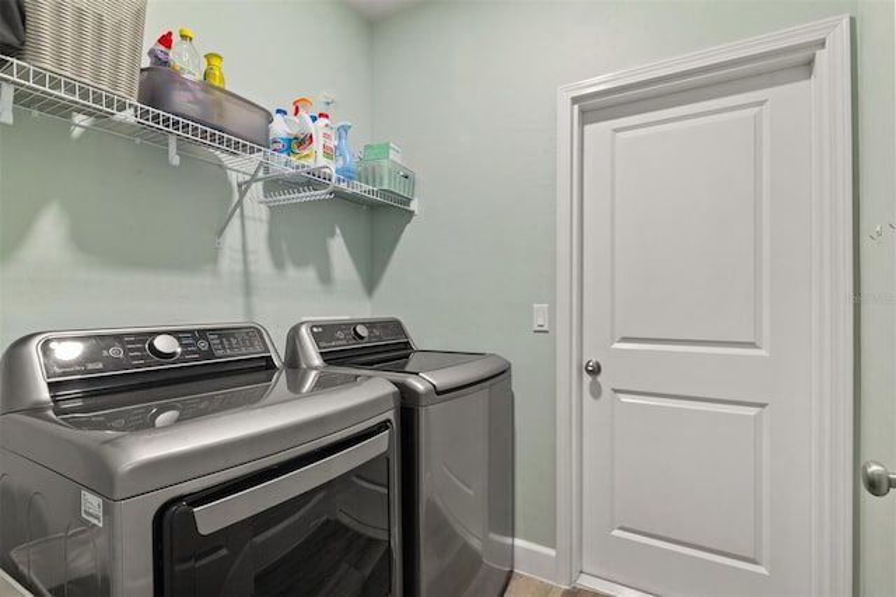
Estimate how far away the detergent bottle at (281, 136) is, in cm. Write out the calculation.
Endpoints: (283, 108), (278, 162)
True span ≈ 18.8 cm
Span in the image = √((283 − 278)² + (162 − 108)²) = 54 px
Focal length ≈ 460 px
Depth = focal length × true span / span in the image = 460 × 18.8 / 54 = 160.1 cm
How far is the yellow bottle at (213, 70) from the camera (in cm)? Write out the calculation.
Endpoints: (214, 52), (214, 85)
True span ≈ 9.8 cm
Span in the image = 85 − 52 = 33 px
Depth = focal length × true span / span in the image = 460 × 9.8 / 33 = 136.6 cm
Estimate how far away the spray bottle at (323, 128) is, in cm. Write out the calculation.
Endpoints: (323, 98), (326, 166)
True span ≈ 25.2 cm
Span in the image = √((326 − 323)² + (166 − 98)²) = 68 px
Depth = focal length × true span / span in the image = 460 × 25.2 / 68 = 170.5 cm
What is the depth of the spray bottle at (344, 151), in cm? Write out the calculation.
Endpoints: (346, 122), (345, 179)
True span ≈ 23.6 cm
Span in the image = √((346 − 345)² + (179 − 122)²) = 57 px
Depth = focal length × true span / span in the image = 460 × 23.6 / 57 = 190.5 cm
